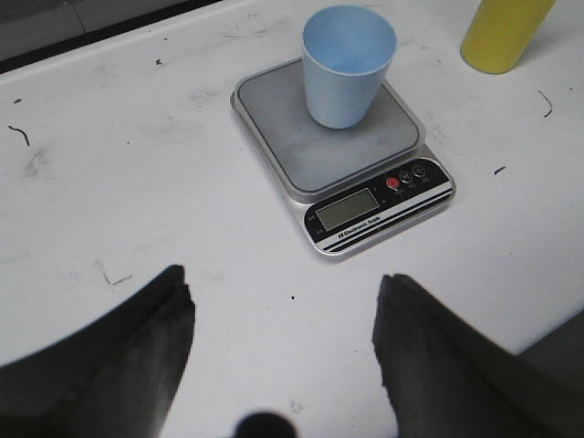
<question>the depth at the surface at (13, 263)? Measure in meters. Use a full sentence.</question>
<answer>The surface at (13, 263) lies at roughly 0.381 meters from the camera.</answer>
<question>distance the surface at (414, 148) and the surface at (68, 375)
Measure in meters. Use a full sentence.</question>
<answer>The direct distance between the surface at (414, 148) and the surface at (68, 375) works out to 0.379 meters.</answer>
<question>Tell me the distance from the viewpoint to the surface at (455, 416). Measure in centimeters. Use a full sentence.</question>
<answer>Relative to the camera, the surface at (455, 416) sits at a depth of 7.9 centimeters.</answer>
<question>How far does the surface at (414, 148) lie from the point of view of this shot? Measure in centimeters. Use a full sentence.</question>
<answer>In camera coordinates, the surface at (414, 148) has a depth of 41.1 centimeters.</answer>
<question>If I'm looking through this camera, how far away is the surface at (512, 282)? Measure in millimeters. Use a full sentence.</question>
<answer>From the viewpoint of this photo, the surface at (512, 282) is 388 millimeters away.</answer>
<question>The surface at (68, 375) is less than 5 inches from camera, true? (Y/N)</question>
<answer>Y</answer>
